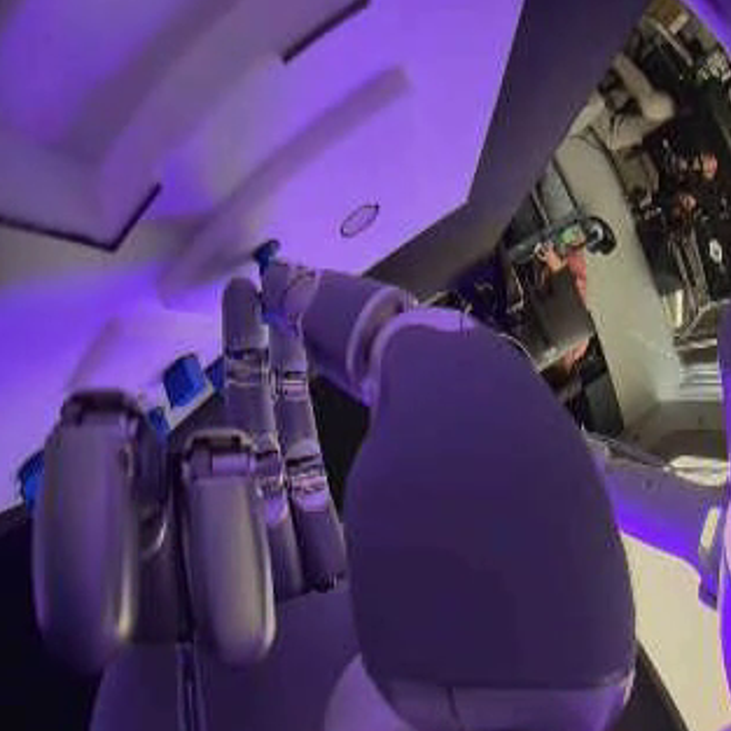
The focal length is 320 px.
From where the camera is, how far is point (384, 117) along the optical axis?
102 mm

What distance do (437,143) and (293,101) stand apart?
0.290ft

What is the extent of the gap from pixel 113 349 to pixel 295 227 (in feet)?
0.302

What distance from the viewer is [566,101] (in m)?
0.158

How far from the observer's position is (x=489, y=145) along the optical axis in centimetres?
17.0

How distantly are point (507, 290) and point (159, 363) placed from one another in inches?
22.99

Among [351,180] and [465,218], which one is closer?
[351,180]

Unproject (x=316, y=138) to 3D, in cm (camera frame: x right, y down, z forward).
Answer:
(-1.5, -5.9, 9.2)

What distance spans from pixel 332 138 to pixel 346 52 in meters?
0.027

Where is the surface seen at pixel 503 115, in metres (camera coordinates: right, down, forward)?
(0.075, -0.110, 0.144)

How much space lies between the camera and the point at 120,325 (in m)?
0.104

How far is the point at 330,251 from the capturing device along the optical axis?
0.565 feet

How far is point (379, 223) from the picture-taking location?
0.180 meters

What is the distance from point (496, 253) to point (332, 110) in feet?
1.814

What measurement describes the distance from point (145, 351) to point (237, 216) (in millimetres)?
80

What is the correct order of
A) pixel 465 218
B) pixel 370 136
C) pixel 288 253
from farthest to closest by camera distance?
pixel 465 218 > pixel 288 253 > pixel 370 136

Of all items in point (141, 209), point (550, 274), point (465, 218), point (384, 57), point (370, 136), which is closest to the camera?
point (141, 209)

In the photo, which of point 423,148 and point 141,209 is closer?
point 141,209

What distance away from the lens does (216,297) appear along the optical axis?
0.451 ft

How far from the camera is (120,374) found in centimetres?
13.2

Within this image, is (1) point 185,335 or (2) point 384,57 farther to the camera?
(1) point 185,335

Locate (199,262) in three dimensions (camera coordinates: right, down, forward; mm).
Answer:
(-64, -33, 110)

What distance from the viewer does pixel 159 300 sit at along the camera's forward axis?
112 mm
